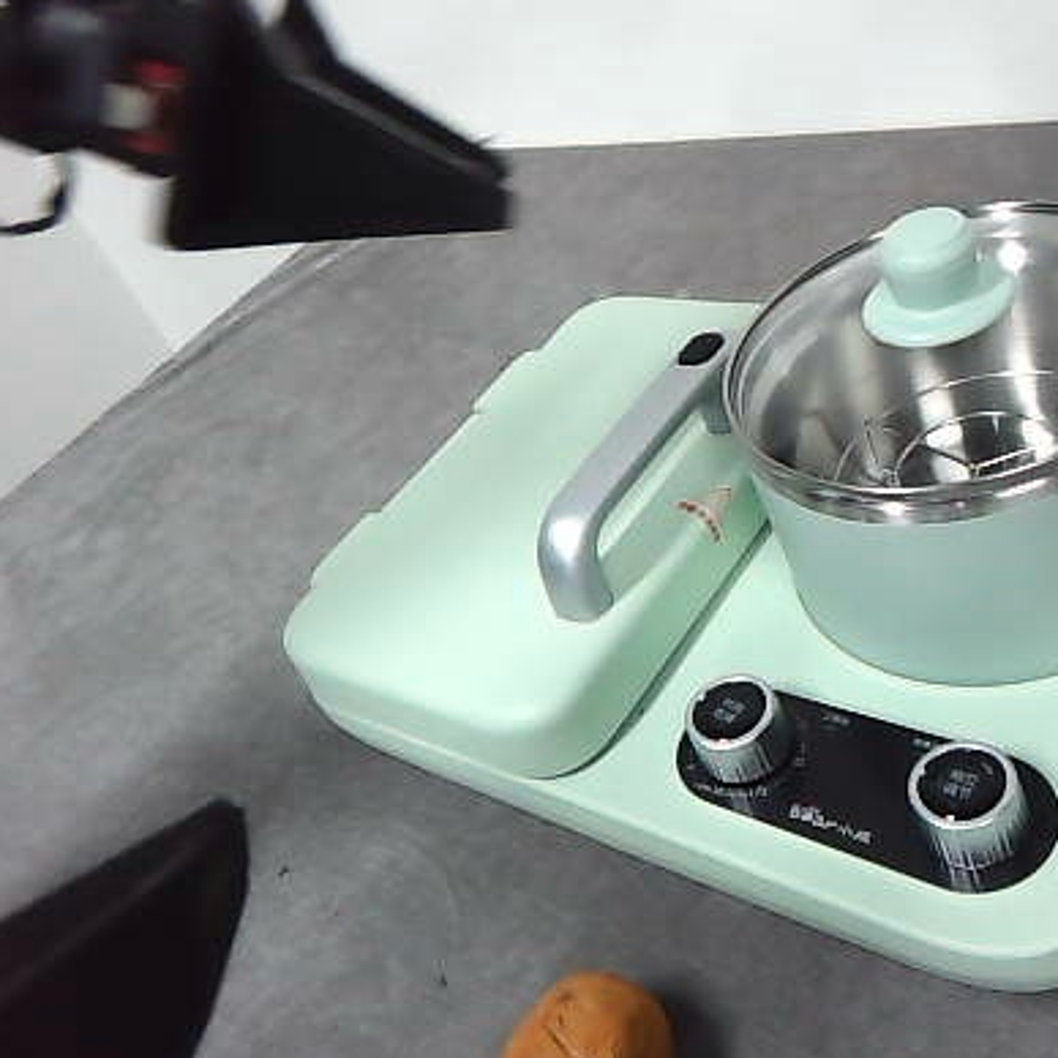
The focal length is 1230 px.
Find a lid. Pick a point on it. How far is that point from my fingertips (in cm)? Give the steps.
Where the fingertips would meet: pixel (675, 836), depth ≈ 12.3 cm
Lid: pixel (966, 355), depth ≈ 40.8 cm
Ahead = object depth − fingertip depth = 40.8 − 12.3 = 28.5 cm
Right of the fingertips ≈ 9.9 cm
Down from the fingertips ≈ -9.1 cm
Straight-line distance = √(ahead² + right² + down²) = √(28.5² + 9.9² + (-9.1)²) = 31.5 cm
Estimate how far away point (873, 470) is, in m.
0.439
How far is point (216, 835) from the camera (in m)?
0.116
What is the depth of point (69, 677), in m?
0.705
